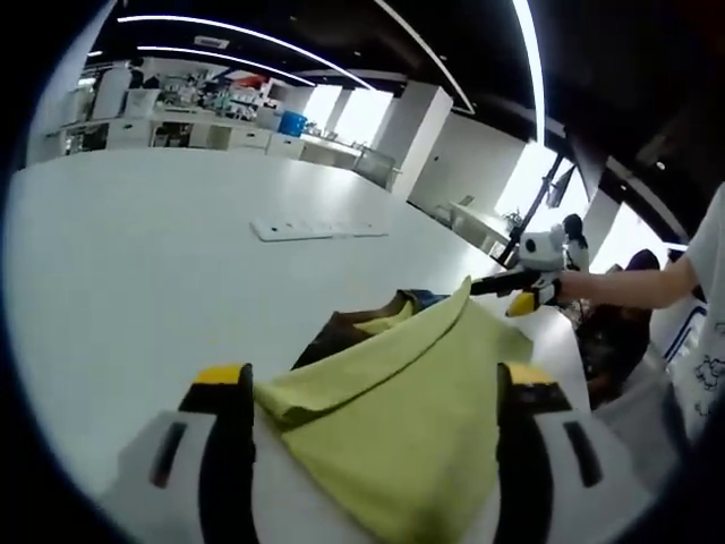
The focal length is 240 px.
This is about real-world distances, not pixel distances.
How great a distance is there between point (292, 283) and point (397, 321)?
12.3 centimetres

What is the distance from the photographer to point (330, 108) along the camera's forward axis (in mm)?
5546

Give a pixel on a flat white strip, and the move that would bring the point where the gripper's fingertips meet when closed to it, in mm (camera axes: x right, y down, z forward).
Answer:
(320,229), offset (-87, -111, 272)

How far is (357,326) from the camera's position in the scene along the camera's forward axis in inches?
8.91

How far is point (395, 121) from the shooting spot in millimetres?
4046

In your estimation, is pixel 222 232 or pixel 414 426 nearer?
pixel 414 426

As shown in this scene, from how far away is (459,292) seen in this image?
0.367 metres

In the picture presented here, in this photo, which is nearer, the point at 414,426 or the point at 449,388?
the point at 414,426

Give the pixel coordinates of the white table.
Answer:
[136,272]

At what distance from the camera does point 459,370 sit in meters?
0.230

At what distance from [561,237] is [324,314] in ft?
1.244

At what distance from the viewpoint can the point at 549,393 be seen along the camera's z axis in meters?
0.061

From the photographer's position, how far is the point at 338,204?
565 millimetres

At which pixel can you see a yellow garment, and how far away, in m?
(397, 419), 0.153 m

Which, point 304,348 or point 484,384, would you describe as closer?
point 304,348

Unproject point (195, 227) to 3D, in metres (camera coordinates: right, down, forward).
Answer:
(-0.235, -0.050, 0.250)

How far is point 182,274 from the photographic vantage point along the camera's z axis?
0.594ft

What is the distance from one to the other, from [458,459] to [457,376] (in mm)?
97

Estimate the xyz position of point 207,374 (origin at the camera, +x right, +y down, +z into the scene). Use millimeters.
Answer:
(-71, 47, 77)

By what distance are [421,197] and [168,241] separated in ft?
17.815
